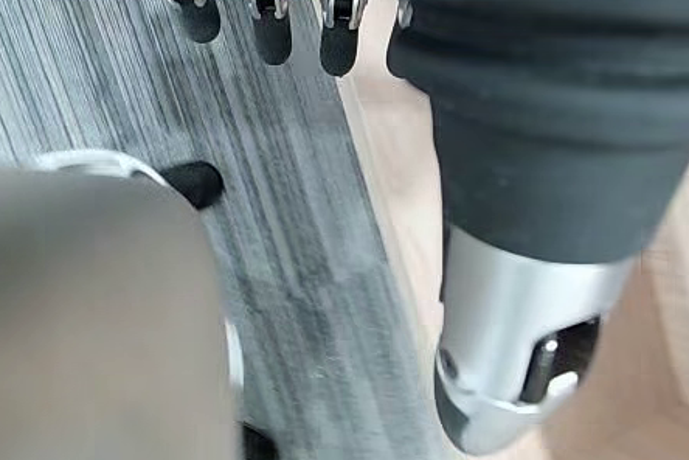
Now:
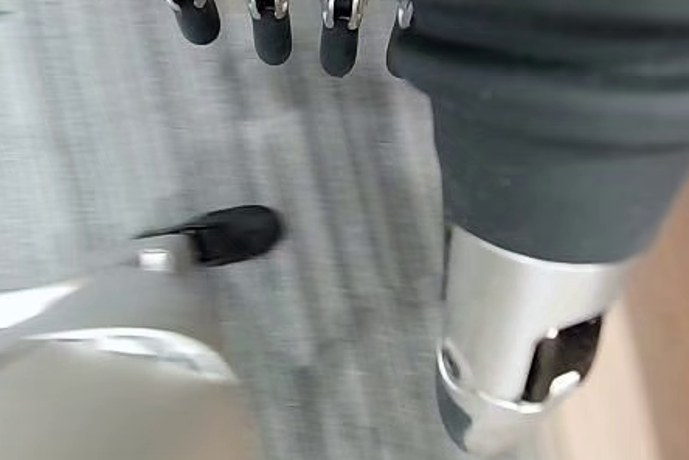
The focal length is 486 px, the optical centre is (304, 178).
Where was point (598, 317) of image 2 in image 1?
on the gripper
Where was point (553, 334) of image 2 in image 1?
on the gripper
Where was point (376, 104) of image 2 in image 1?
[277, 122]
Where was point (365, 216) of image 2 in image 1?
[272, 233]
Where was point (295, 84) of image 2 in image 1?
[193, 106]
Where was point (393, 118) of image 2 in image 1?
[294, 135]
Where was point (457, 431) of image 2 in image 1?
on the gripper
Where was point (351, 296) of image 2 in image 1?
[263, 310]
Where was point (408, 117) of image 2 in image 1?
[310, 132]
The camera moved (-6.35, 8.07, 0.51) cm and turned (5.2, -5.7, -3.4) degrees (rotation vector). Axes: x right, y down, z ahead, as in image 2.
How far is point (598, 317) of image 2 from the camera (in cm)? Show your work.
Match in image 1: it moves with the camera, so can't triangulate
Depth by eye ≈ 6.9 cm
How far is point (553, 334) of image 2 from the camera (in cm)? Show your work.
Match in image 1: it moves with the camera, so can't triangulate
Depth by eye ≈ 7.0 cm
